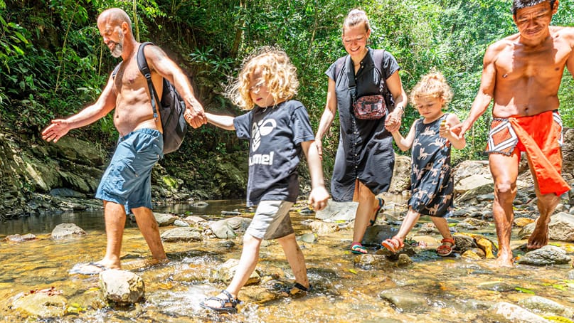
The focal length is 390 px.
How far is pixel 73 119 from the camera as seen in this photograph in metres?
2.93

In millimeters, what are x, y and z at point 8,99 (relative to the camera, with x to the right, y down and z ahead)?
(-5228, -1150, 6862)

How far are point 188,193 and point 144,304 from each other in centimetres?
812

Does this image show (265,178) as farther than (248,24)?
No

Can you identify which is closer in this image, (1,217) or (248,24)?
(1,217)

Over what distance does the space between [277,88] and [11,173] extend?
5.74m

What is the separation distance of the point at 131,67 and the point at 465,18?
2906cm

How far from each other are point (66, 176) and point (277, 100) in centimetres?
665

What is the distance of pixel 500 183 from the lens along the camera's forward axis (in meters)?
3.30

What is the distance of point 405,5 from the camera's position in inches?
626

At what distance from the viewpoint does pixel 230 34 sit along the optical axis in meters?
12.2

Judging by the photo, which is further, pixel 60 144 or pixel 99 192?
pixel 60 144

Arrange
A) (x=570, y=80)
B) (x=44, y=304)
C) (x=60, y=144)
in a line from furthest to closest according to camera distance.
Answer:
(x=570, y=80), (x=60, y=144), (x=44, y=304)

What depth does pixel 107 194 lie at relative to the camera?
2.61 metres

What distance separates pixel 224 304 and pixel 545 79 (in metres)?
2.98

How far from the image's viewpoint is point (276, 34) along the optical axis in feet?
39.8

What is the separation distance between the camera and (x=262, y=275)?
262 cm

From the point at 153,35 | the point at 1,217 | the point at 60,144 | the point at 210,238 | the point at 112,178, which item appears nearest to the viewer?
the point at 112,178

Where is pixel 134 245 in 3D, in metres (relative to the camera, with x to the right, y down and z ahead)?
(-1.51, 0.82, 3.74)

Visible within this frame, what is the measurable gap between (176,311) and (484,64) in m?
3.15

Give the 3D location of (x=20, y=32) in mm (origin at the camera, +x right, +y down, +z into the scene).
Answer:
(-4501, -2180, 6186)

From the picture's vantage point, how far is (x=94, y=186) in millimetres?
7719

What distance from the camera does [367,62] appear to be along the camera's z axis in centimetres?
350
